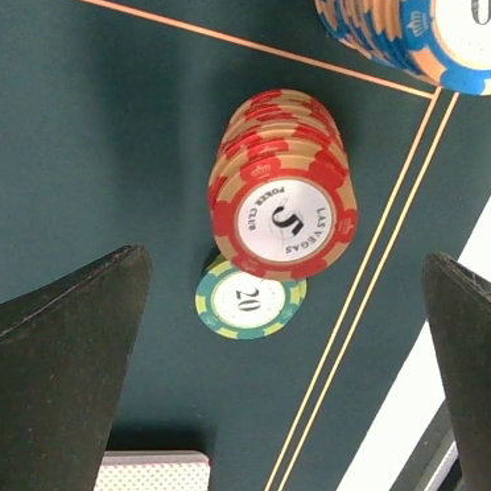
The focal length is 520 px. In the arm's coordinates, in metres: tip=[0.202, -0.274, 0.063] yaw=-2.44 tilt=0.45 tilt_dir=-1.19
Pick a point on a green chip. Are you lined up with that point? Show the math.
Green chip: at (240, 305)
Where the gripper would land: (283, 262)
Error right in the image ≈ -0.013 m
Error up in the image ≈ -0.042 m
Image right, in the arm's axes = (cos(yaw), sin(yaw)) = (cos(-2.44), sin(-2.44)) = (-0.764, -0.645)
Image up, in the arm's axes = (-sin(yaw), cos(yaw)) = (0.645, -0.764)
Move = error right × image right + error up × image up = -0.013 × (-0.764, -0.645) + (-0.042) × (0.645, -0.764) = (-0.017, 0.040) m
Goal = tip + move = (0.202, -0.274) + (-0.017, 0.040) = (0.185, -0.234) m
Distance to move = √((-0.017)² + 0.040²) = 0.043 m
Lined up (within 0.02 m)? 0.043 ≥ 0.02, so no
